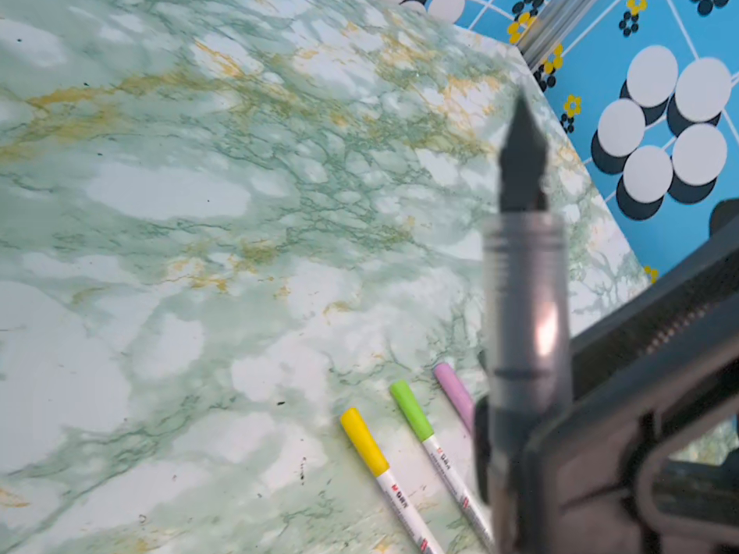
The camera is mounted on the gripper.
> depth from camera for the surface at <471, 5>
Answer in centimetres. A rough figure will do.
73
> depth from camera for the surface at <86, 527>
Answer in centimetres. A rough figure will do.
27
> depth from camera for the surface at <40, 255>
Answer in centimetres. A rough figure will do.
32
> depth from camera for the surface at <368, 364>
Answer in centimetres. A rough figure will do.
37
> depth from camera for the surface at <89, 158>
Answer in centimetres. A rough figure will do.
36
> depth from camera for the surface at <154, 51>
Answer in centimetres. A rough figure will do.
43
